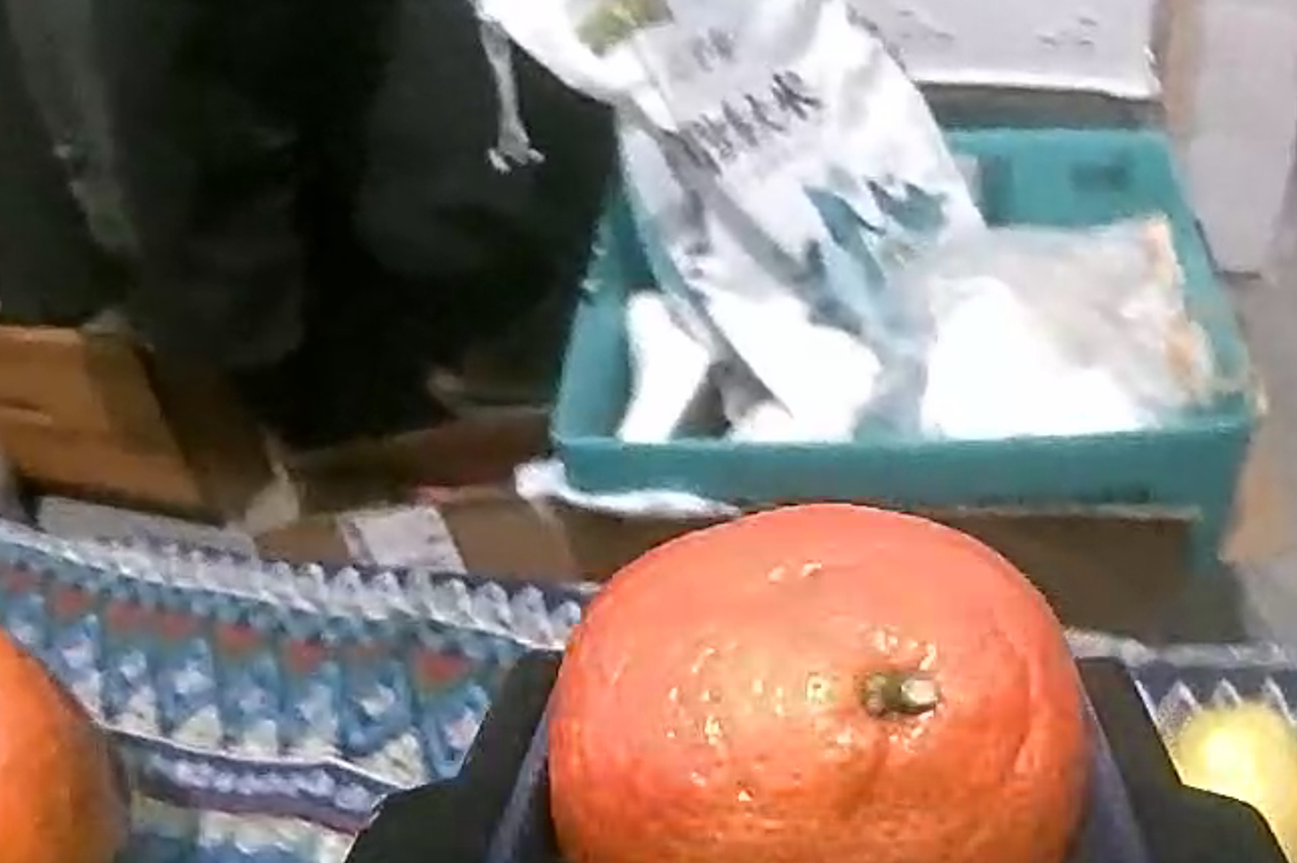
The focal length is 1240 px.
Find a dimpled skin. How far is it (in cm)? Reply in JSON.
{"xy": [820, 745], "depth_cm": 8.7}
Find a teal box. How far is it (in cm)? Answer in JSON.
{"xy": [1043, 173], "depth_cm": 78.3}
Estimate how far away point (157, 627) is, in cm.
49.1
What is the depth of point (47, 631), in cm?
49.4
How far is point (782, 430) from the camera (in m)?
0.65
